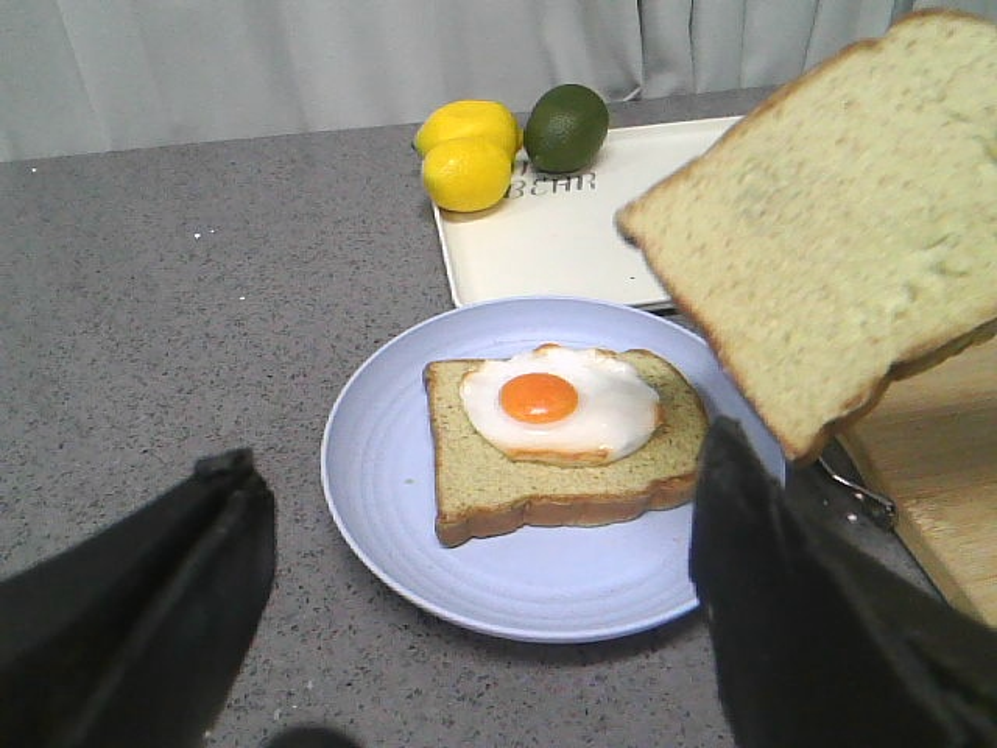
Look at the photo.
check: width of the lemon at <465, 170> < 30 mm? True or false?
False
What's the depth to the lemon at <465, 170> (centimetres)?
Approximately 57.4 cm
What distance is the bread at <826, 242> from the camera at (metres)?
Approximately 0.257 m
